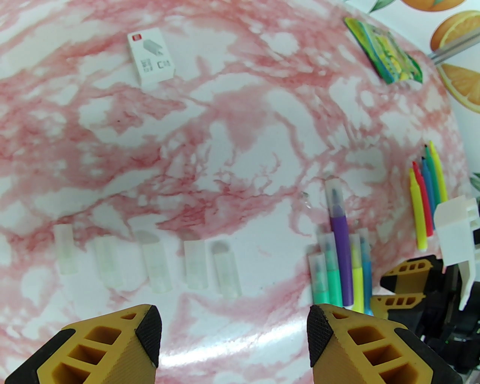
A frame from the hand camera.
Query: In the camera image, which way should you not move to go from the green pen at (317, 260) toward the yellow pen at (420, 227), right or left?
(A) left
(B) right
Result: A
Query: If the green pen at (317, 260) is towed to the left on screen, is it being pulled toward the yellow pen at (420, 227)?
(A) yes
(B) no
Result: B
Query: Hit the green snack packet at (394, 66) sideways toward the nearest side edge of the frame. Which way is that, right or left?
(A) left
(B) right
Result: B
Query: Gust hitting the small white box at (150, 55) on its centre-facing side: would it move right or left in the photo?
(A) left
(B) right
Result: A
